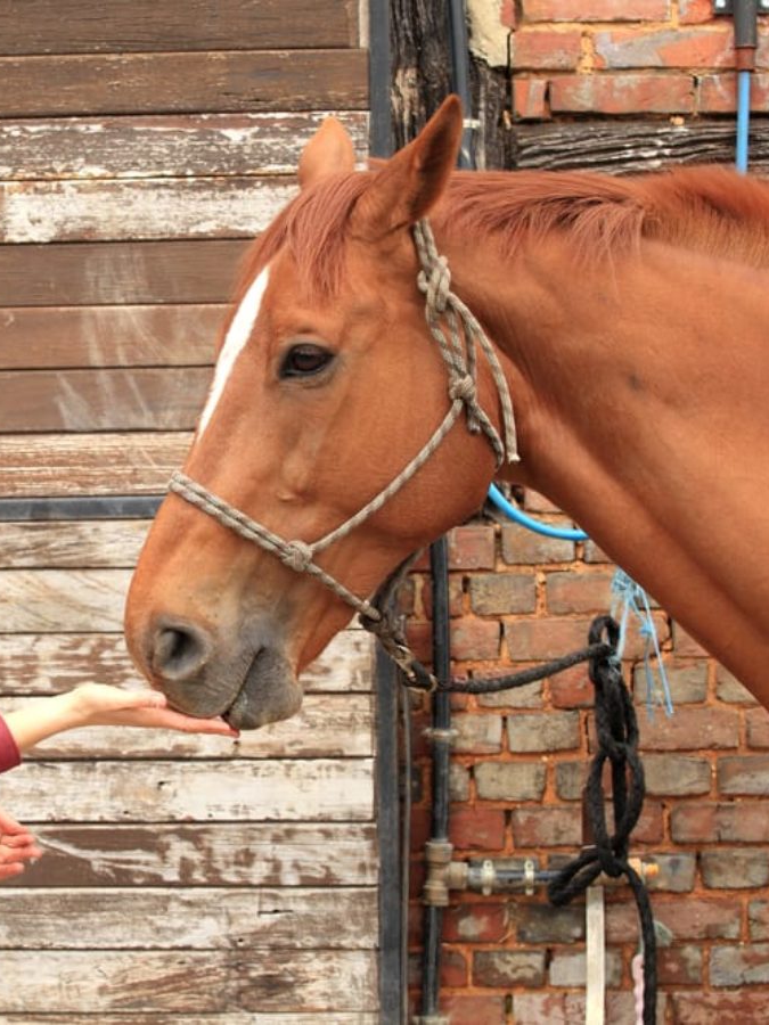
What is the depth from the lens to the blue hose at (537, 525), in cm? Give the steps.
Opposite edges: (487, 492), (582, 542)
Actual span across the line of sight ≈ 22.7 cm
Apparent span = √((582 - 487)² + (542 - 492)²) = 107 px
Focal length ≈ 1510 px
Distance from the camera = focal length × actual span / apparent span = 1510 × 22.7 / 107 = 320.3 cm
